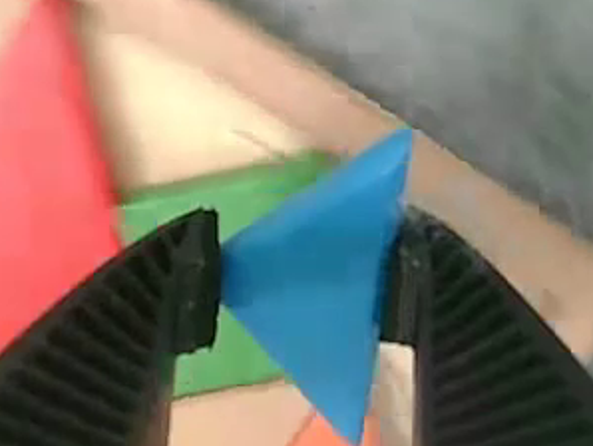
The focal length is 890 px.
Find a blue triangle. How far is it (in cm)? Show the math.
Position in the image: (317, 279)
Endpoints: (223, 256), (383, 287)
Size in the image = √((383 - 223)² + (287 - 256)²) = 163 px
Physical size ≈ 2.3 cm
Distance from the camera = focal length × physical size / size in the image = 890 × 2.3 / 163 = 12.6 cm
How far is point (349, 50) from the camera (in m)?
0.158
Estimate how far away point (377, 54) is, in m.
0.159
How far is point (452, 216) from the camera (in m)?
0.157
